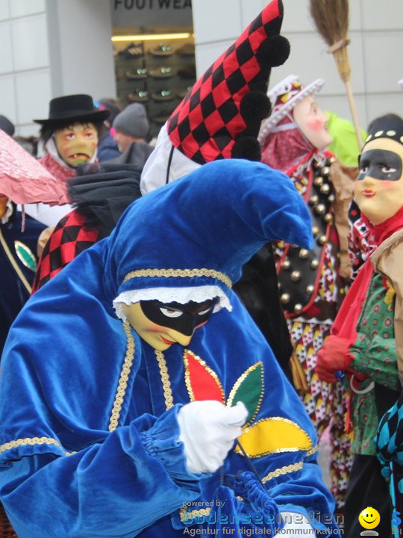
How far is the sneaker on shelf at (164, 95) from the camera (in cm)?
1209.4
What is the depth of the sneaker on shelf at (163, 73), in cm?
1225.8
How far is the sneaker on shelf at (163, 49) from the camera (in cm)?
1231.2
